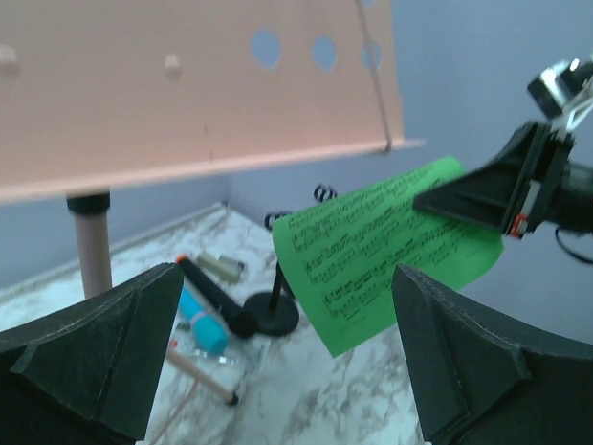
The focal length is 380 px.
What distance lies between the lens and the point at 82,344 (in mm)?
83

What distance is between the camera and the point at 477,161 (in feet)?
2.20

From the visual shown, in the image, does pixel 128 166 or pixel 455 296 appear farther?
pixel 128 166

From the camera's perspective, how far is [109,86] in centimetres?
16.3

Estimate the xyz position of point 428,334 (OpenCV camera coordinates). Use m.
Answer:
(0.038, 0.033, 0.108)

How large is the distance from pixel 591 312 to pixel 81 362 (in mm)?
815

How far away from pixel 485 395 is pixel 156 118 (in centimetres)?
16.7

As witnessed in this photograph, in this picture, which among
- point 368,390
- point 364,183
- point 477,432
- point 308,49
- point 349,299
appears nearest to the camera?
point 477,432

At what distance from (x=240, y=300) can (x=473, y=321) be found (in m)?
0.70

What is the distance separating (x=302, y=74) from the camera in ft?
0.73

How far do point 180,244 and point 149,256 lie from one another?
80 mm

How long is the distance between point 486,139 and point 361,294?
44.0cm

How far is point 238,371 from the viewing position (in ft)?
2.02

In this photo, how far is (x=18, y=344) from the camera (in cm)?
7.0

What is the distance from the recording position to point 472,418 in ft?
0.26

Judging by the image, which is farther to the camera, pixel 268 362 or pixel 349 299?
pixel 268 362

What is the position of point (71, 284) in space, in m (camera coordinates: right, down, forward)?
(-0.419, 0.116, 0.698)

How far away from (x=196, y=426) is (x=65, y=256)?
438 mm

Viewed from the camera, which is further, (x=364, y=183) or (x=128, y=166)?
(x=364, y=183)

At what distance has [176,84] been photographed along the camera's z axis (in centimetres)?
17.9

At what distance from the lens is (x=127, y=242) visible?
82.9 cm

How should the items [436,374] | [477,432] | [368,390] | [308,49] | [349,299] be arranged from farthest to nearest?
[368,390] > [349,299] > [308,49] > [436,374] > [477,432]

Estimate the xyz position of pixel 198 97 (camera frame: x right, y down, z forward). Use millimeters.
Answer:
(-48, -62, 186)
